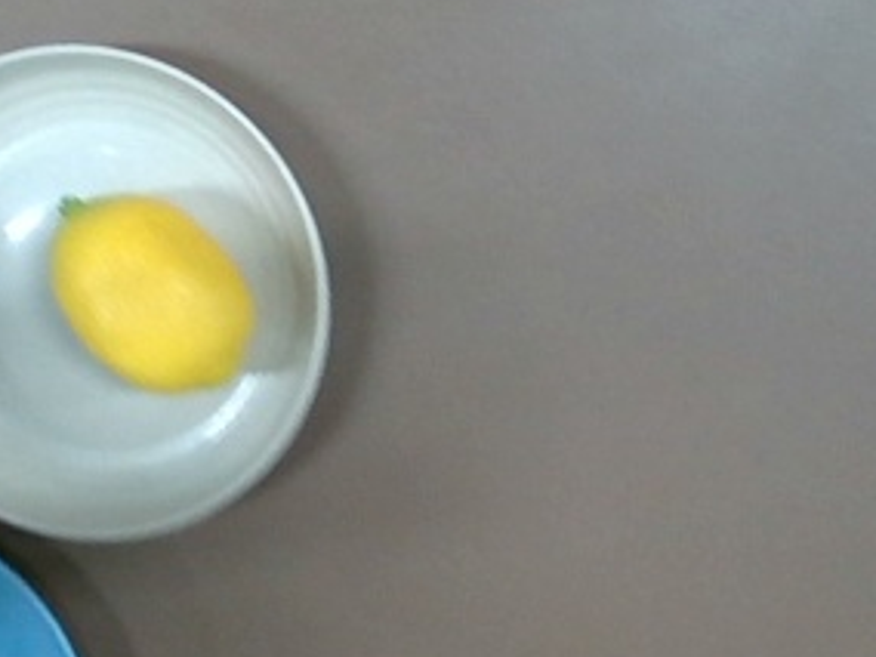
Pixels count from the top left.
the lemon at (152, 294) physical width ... 7.1 centimetres
